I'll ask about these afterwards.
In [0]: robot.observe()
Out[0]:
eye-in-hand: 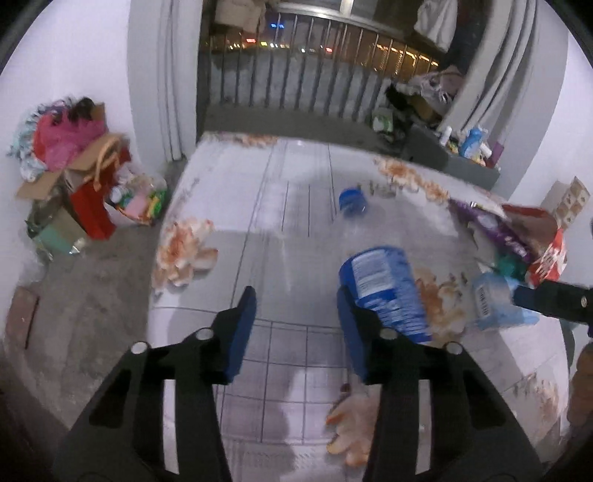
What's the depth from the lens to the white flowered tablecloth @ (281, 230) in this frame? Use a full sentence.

The camera is separated from the white flowered tablecloth @ (281, 230) by 26.3cm.

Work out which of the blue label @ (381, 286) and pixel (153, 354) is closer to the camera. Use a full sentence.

Comparing how far the blue label @ (381, 286) and pixel (153, 354) are from the camera, the nearer is pixel (153, 354).

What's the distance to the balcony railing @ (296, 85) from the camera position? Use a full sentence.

The estimated depth of the balcony railing @ (296, 85) from the camera is 189.1cm.

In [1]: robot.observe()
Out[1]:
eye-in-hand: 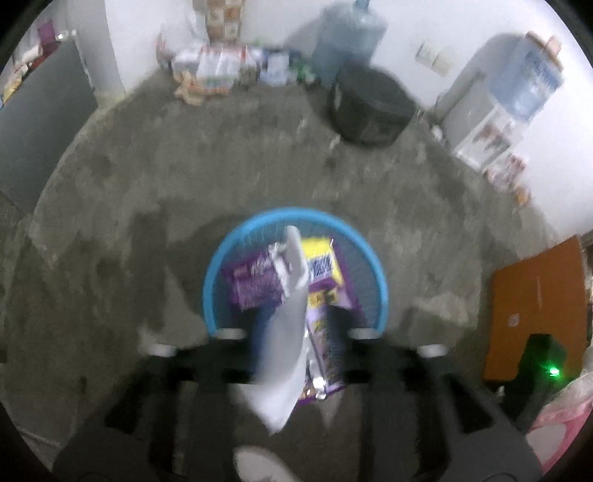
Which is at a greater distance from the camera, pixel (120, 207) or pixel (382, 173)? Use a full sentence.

In this photo, of pixel (120, 207) and pixel (382, 173), the more distant one is pixel (382, 173).

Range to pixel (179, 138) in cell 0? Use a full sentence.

Pixel (179, 138) in cell 0 sits 108.4cm from the camera.

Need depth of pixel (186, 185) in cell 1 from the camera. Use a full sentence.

From the look of it, pixel (186, 185) in cell 1 is 54.0cm from the camera.

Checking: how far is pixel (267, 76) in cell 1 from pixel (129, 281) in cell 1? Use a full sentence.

The estimated distance from pixel (129, 281) in cell 1 to pixel (267, 76) in cell 1 is 82.6cm.

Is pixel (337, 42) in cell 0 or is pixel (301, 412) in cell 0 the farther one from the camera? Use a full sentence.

Of pixel (337, 42) in cell 0 and pixel (301, 412) in cell 0, the more remote from the camera is pixel (337, 42) in cell 0.

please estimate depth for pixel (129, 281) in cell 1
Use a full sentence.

Relative to the camera, pixel (129, 281) in cell 1 sits at a depth of 43.0cm.

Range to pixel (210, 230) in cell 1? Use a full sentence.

Pixel (210, 230) in cell 1 is at a depth of 51.3cm.

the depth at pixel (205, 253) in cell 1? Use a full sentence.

Pixel (205, 253) in cell 1 lies at roughly 49.3cm from the camera.

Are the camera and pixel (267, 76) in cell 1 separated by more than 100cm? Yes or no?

no

